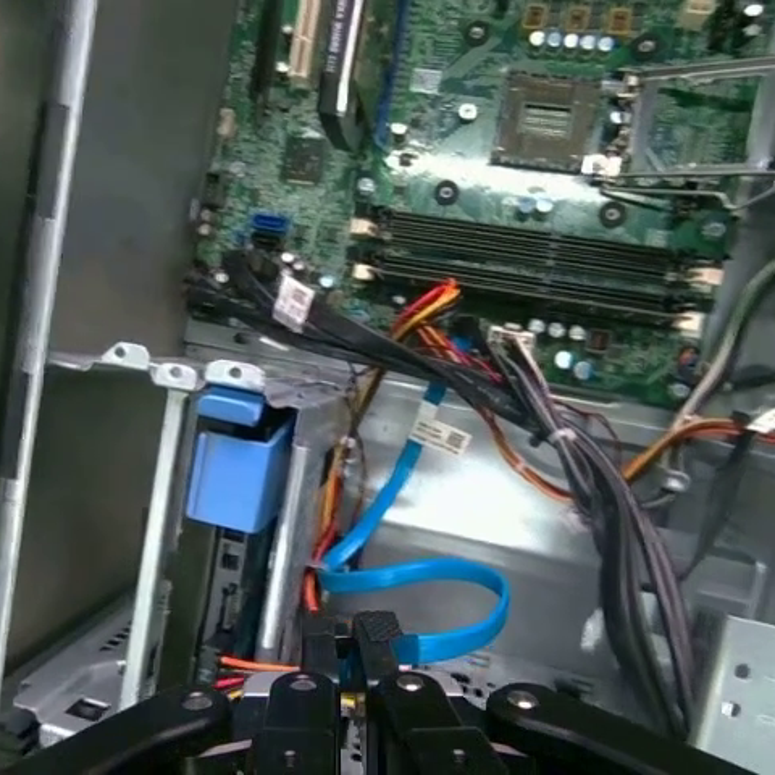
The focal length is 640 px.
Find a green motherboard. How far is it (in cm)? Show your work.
Location: (464, 149)
Edges: (221, 108), (740, 212)
Apparent size = √((740 - 221)² + (212 - 108)²) = 529 px
Actual size ≈ 24.9 cm
Depth = focal length × actual size / apparent size = 640 × 24.9 / 529 = 30.1 cm
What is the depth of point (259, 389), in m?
0.180
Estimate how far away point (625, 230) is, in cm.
28.8
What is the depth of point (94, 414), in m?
0.264
